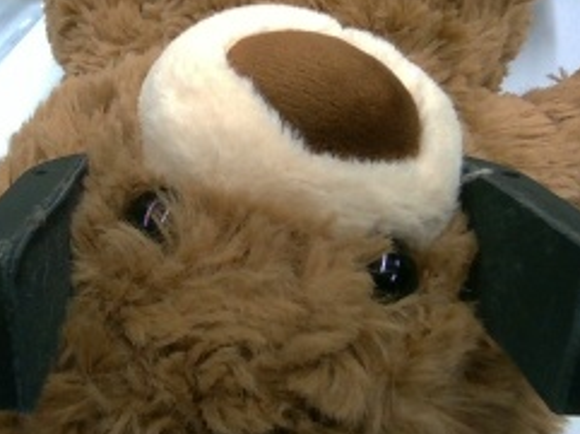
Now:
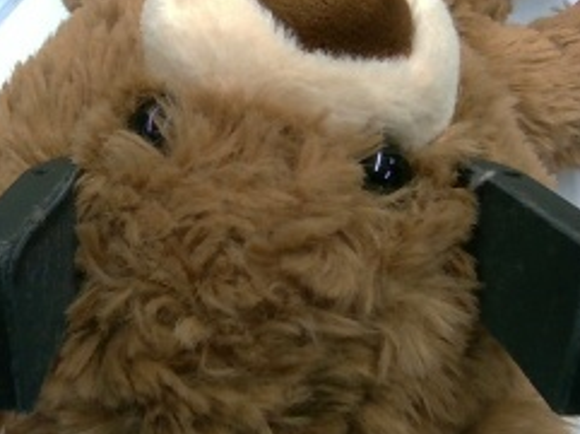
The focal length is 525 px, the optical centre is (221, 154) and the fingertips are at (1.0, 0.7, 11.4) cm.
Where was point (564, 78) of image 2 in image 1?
[559, 155]
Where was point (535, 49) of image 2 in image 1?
[530, 124]
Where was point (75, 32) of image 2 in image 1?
[69, 107]
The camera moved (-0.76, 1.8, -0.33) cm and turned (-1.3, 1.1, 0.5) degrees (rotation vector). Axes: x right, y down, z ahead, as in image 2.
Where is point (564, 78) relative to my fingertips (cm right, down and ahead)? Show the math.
Same point in image 1: (559, 155)
Lens distortion: small
Without the rotation = (559, 155) rotated by (1.3, -1.1, -0.5) degrees = (545, 140)
Disparity in y = 140 - 78 = 62 px
Pixels from centre = 140 - 154 = -14 px
Depth = (focal length * move down - pixels from centre * move ahead) / disparity = (525 * 1.8 - (-14) * (-0.33)) / 62 = (945 - 4.62) / 62 = 940.38 / 62 = 15.2 cm
Right of the camera = (x - centre x) * depth / focal length = (564 - 221) * 15.2 / 525 = 9.9 cm
Down from the camera = (y - centre y) * depth / focal length = (78 - 154) * 15.2 / 525 = -2.2 cm
Offset = (right, down, depth) - fingertips = (9.9, -2.2, 15.2) - (1.0, 0.7, 11.4) = (8.9, -2.9, 3.8) cm
Between the fingers? no
